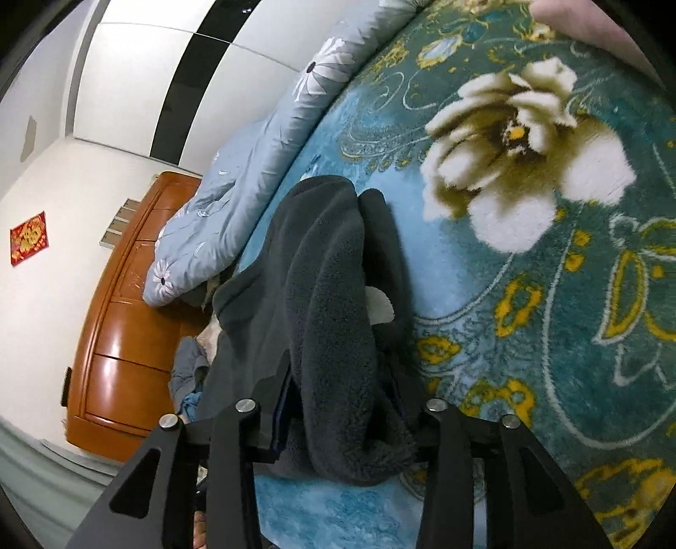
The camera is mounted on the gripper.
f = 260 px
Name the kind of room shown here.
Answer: A bedroom
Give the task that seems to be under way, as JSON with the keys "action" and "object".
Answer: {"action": "folding or handling", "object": "dark grey fabric item"}
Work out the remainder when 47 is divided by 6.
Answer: The remainder is 5, since 6 times 7 is 42.
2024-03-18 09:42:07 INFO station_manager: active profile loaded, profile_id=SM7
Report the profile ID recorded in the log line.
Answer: The profile ID in the log line is SM7.
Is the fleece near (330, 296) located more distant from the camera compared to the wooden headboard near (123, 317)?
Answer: No
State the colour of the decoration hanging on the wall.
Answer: Red and gold
